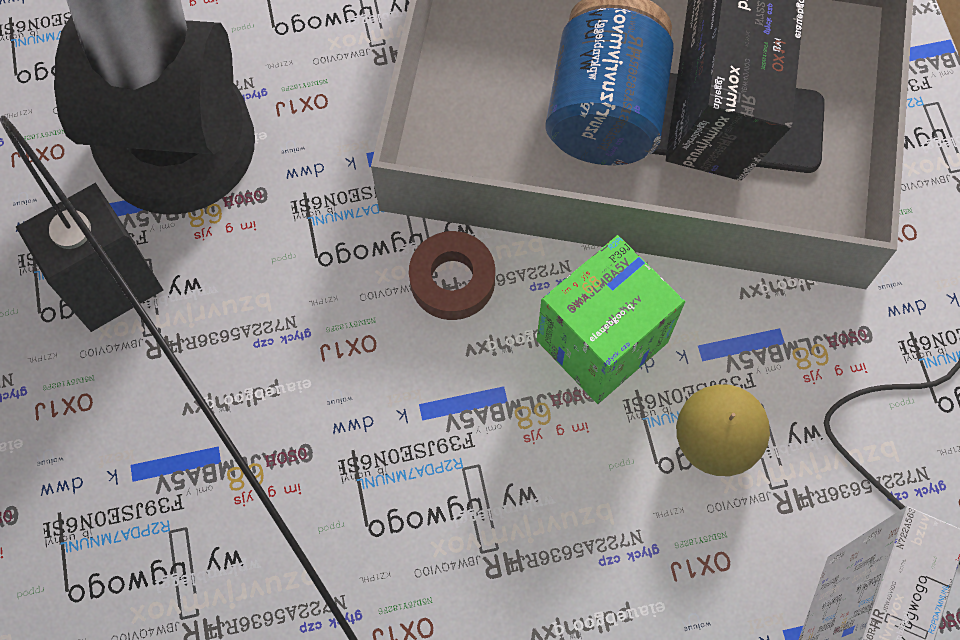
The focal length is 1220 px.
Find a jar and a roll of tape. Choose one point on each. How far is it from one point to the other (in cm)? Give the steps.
Jar: at (611, 81), depth: about 89.4 cm
Roll of tape: at (447, 252), depth: about 92.8 cm
Difference in the image plane: about 17.2 cm
Depth difference = 92.8 - 89.4 = 3.4 cm
Total distance = sqrt(difference in the image plane^2 + depth difference^2) = sqrt(17.2^2 + 3.4^2) = 17.5 cm
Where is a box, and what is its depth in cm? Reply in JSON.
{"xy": [608, 318], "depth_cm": 83.5}
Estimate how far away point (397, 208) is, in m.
0.950
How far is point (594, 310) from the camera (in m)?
0.837
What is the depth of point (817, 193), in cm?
96.1
